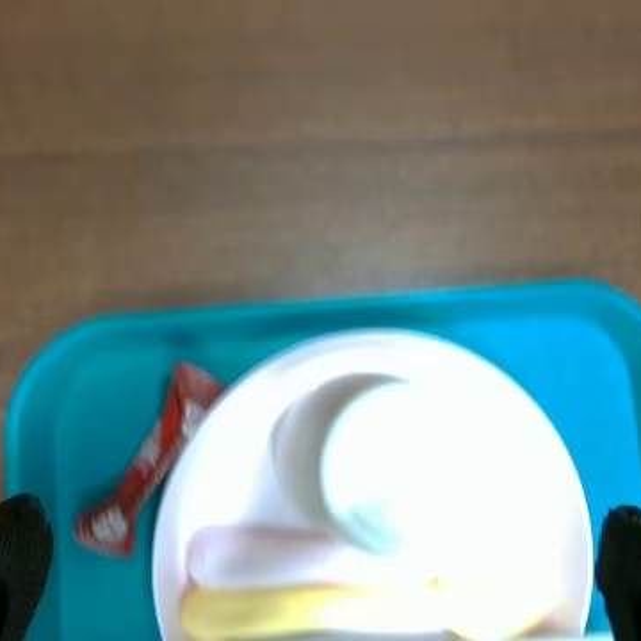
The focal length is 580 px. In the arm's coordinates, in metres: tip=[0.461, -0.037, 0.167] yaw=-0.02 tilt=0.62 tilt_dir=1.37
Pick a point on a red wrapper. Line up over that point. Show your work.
Red wrapper: at (104, 524)
Spot straight below the gripper: (278, 457)
Offset right in the image ≈ -0.070 m
Offset up in the image ≈ -0.028 m
Image right, in the arm's axes = (cos(yaw), sin(yaw)) = (cos(-0.02), sin(-0.02)) = (1.000, -0.020)
Image up, in the arm's axes = (-sin(yaw), cos(yaw)) = (0.020, 1.000)
Move = offset right × image right + offset up × image up = -0.070 × (1.000, -0.020) + (-0.028) × (0.020, 1.000) = (-0.071, -0.027) m
Target = tip + move = (0.461, -0.037) + (-0.071, -0.027) = (0.390, -0.064) m
Distance to move = √((-0.071)² + (-0.027)²) = 0.076 m
Lined up before the move (within 0.02 m)? 0.076 ≥ 0.02, so no
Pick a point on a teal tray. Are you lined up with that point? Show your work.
Teal tray: at (563, 332)
Spot straight below the gripper: (278, 457)
Offset right in the image ≈ 0.138 m
Offset up in the image ≈ 0.059 m
Image right, in the arm's axes = (cos(yaw), sin(yaw)) = (cos(-0.02), sin(-0.02)) = (1.000, -0.020)
Image up, in the arm's axes = (-sin(yaw), cos(yaw)) = (0.020, 1.000)
Move = offset right × image right + offset up × image up = 0.138 × (1.000, -0.020) + 0.059 × (0.020, 1.000) = (0.139, 0.056) m
Target = tip + move = (0.461, -0.037) + (0.139, 0.056) = (0.600, 0.019) m
Distance to move = √(0.139² + 0.056²) = 0.150 m
Lined up (within 0.02 m)? 0.150 ≥ 0.02, so no
